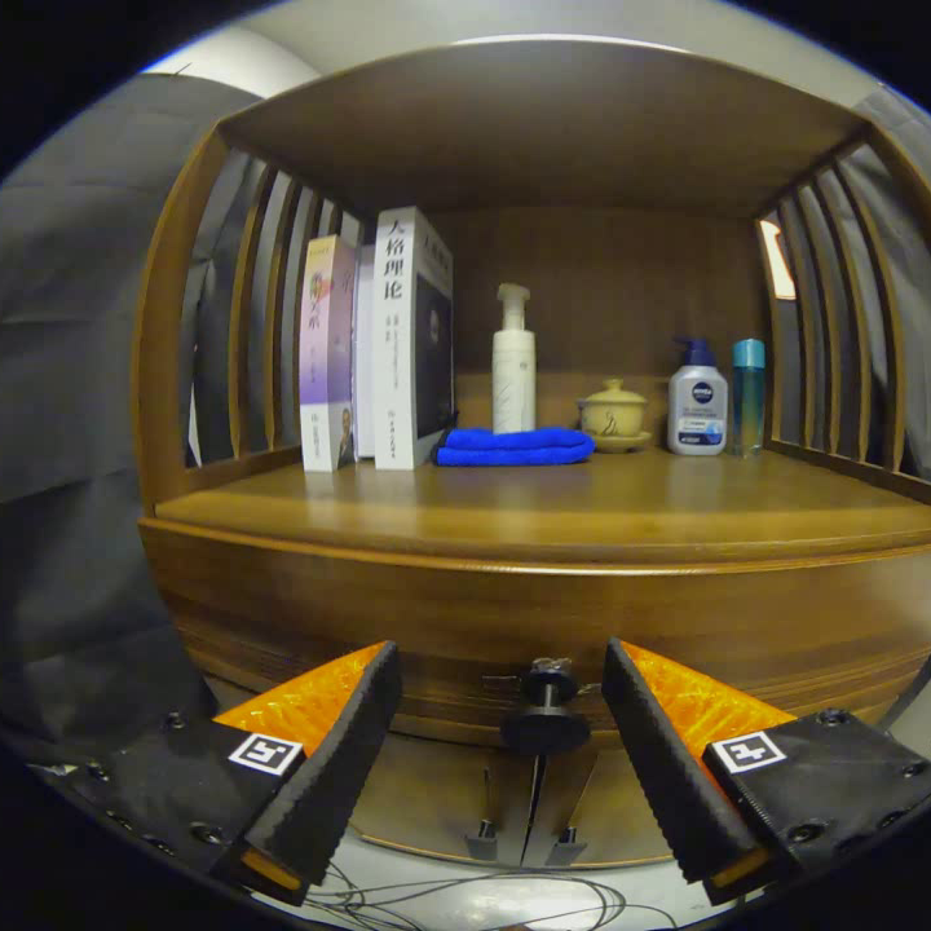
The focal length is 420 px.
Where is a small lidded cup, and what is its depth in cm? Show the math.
Position in the image: (613, 413)
Endpoints: (580, 420), (646, 412)
Apparent span = √((646 - 580)² + (420 - 412)²) = 66 px
True span ≈ 6.8 cm
Depth = focal length × true span / apparent span = 420 × 6.8 / 66 = 43.3 cm
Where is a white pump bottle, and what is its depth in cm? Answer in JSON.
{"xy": [512, 361], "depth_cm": 39.5}
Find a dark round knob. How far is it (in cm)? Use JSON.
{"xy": [546, 724], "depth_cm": 12.3}
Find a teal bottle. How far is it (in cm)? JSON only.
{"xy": [748, 388], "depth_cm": 38.5}
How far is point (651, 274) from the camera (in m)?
0.451
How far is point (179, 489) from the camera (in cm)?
23.1
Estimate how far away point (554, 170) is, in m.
0.340
